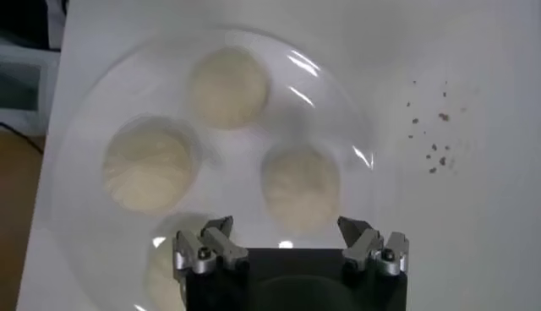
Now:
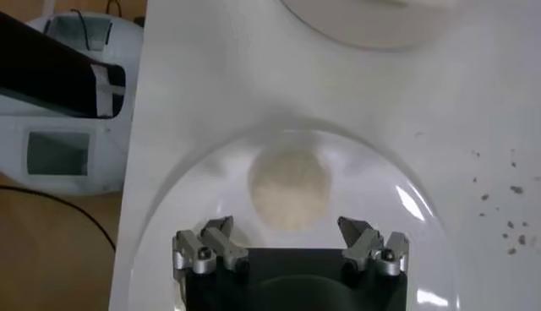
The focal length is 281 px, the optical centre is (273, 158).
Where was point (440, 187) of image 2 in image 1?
[376, 108]
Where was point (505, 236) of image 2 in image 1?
[428, 157]
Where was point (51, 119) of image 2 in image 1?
out of view
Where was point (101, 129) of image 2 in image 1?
[55, 63]
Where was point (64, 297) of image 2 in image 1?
[15, 242]
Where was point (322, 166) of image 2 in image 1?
[262, 74]
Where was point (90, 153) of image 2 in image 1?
[41, 88]
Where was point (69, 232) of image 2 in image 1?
[21, 176]
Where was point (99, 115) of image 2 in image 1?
[52, 47]
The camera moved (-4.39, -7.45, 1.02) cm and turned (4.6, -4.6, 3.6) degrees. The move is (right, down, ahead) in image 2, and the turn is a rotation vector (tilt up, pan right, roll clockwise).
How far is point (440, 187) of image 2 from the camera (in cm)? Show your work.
Same point in image 1: (376, 108)
Lens distortion: small
Without the rotation = (376, 108) rotated by (-4.6, 4.6, -3.6) degrees = (398, 123)
Shift in y = 123 - 187 = -64 px
Pixels from centre = 123 - 158 = -35 px
Depth = (focal length * move down - pixels from centre * move ahead) / shift = (281 * (-7.45) - (-35) * 1.02) / (-64) = (-2093.45 - (-35.7)) / (-64) = -2057.75 / (-64) = 32.2 cm
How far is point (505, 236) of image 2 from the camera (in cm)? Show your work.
Same point in image 1: (428, 157)
Lens distortion: small
Without the rotation = (428, 157) rotated by (-4.6, 4.6, -3.6) degrees = (459, 169)
Shift in y = 169 - 236 = -67 px
Pixels from centre = 169 - 158 = 11 px
Depth = (focal length * move down - pixels from centre * move ahead) / shift = (281 * (-7.45) - 11 * 1.02) / (-67) = (-2093.45 - 11.22) / (-67) = -2104.67 / (-67) = 31.4 cm
